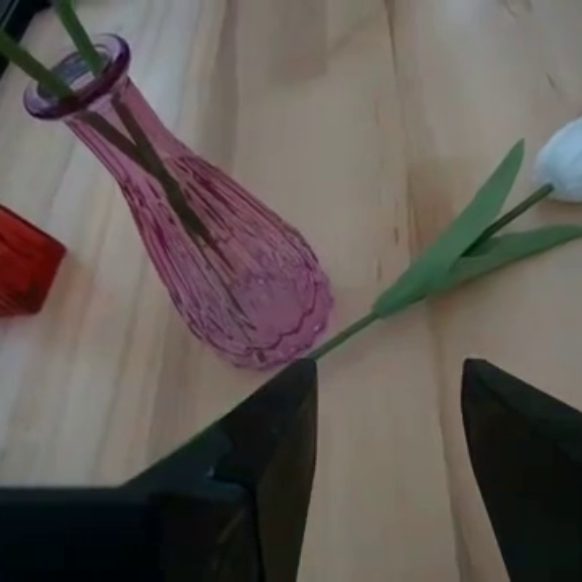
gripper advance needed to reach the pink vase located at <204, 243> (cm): 11.2
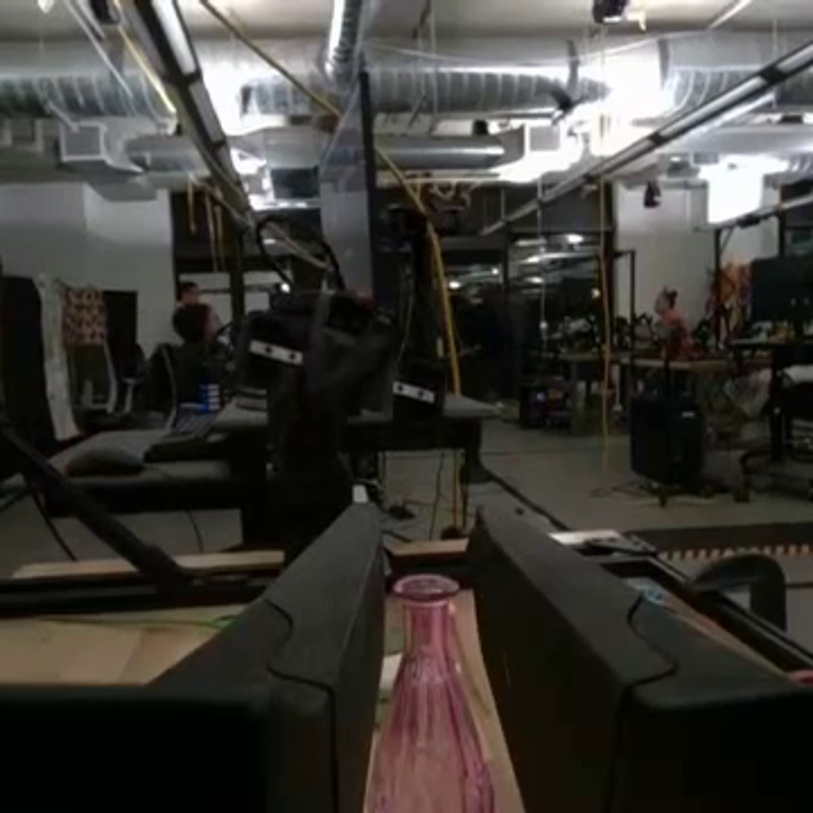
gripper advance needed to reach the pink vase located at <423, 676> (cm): 19.2
